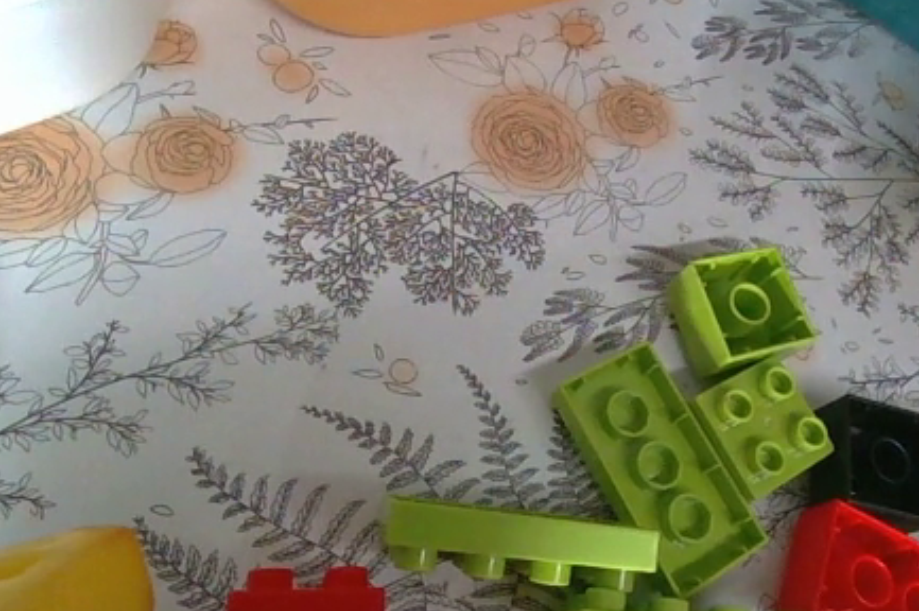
1. Length of the lime green plastic brick at (646,448) (longest side)?
It's about 64 millimetres long.
